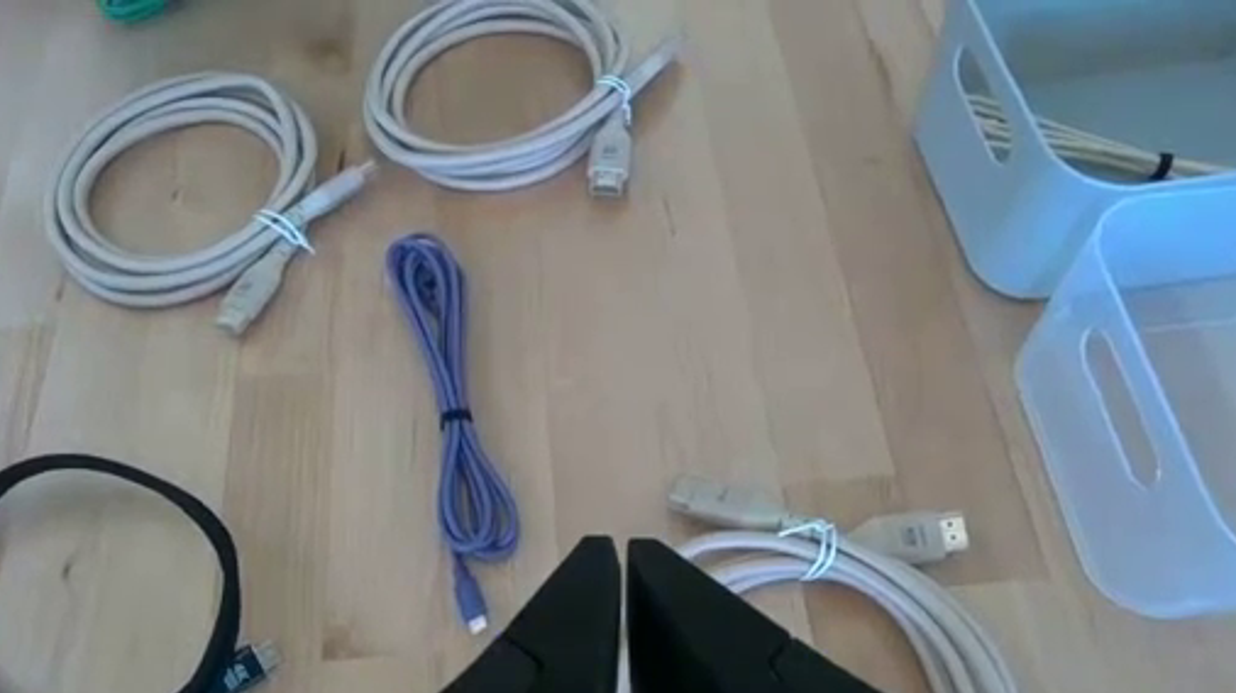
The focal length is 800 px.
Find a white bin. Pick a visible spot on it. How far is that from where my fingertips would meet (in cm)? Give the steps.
Where the fingertips would meet: pixel (628, 570), depth: about 10.9 cm
White bin: pixel (1132, 369), depth: about 26.1 cm
Ahead = object depth - fingertip depth = 26.1 - 10.9 = 15.2 cm
Right of the fingertips: about 18.2 cm
Down from the fingertips: about -4.0 cm
Distance = sqrt(ahead^2 + right^2 + down^2) = sqrt(15.2^2 + 18.2^2 + (-4.0)^2) = 24.0 cm
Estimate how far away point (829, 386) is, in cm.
34.3
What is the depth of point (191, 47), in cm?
46.1
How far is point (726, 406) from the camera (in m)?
0.34
